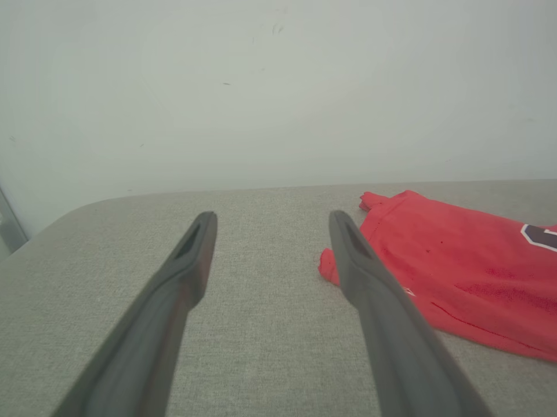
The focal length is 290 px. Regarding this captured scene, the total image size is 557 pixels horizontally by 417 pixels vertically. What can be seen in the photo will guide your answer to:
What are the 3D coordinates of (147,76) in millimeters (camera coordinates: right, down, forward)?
(-266, -270, 566)

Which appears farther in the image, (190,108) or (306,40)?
(190,108)

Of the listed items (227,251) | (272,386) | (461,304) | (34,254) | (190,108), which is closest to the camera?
(272,386)

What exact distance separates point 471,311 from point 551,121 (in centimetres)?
63.5

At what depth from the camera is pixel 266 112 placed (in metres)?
0.594

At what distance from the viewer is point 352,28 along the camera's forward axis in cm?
51.3

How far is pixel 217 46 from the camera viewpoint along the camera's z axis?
1.759 feet

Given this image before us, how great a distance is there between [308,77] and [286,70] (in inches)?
1.82

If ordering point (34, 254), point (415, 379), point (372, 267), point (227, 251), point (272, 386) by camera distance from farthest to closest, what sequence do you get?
point (34, 254)
point (227, 251)
point (272, 386)
point (372, 267)
point (415, 379)

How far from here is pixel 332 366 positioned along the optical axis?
214 mm

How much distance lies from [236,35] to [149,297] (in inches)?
22.72

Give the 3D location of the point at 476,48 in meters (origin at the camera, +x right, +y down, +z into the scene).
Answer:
(0.385, -0.312, 0.522)

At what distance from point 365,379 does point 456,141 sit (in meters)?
0.594

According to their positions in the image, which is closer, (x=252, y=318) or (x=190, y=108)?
(x=252, y=318)

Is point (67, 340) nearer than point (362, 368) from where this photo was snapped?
No

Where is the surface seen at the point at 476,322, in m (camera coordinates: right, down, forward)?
(0.158, 0.092, 0.223)

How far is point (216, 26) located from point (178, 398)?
0.576 metres

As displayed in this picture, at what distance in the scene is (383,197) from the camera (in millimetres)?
371

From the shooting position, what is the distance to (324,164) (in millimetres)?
648

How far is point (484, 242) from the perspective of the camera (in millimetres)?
278

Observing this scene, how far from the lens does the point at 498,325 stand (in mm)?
213

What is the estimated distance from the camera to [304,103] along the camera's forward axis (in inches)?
22.96

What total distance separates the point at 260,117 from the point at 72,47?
15.61 inches
